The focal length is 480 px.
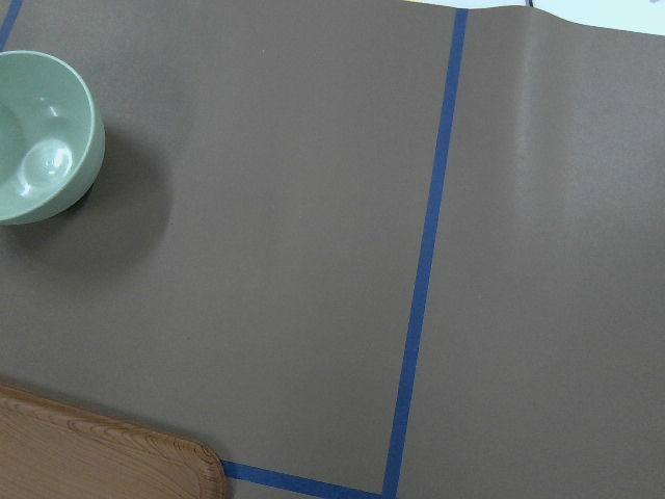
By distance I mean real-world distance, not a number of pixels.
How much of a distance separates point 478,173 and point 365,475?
0.240 meters

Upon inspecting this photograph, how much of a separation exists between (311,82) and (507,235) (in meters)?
0.203

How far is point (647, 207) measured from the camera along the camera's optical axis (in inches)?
14.51

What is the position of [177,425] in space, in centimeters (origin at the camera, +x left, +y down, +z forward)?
(11.1, 12.4, 34.5)

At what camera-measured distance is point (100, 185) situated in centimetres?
39.3

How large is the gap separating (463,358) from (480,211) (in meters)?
0.112

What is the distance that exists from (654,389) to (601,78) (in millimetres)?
246

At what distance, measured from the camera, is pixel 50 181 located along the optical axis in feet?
1.271

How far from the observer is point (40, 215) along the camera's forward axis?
347 mm

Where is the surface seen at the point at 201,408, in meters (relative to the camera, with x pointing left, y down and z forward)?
(0.095, 0.112, 0.348)

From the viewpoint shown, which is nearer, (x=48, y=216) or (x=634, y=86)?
(x=48, y=216)

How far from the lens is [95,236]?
0.383m

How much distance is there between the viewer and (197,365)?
1.165 feet

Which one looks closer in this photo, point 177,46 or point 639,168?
point 639,168

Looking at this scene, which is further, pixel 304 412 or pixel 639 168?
pixel 639 168

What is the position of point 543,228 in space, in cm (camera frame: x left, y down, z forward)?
(-16.1, -1.8, 36.8)

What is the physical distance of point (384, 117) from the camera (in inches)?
15.60

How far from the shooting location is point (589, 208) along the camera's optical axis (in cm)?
37.0

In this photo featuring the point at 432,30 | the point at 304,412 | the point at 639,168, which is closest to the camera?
the point at 304,412

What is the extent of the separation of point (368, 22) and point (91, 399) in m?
0.376

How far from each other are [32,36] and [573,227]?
48.8 centimetres

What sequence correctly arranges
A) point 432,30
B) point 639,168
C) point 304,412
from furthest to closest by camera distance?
point 432,30 → point 639,168 → point 304,412

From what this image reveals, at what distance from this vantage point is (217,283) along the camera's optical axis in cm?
36.9
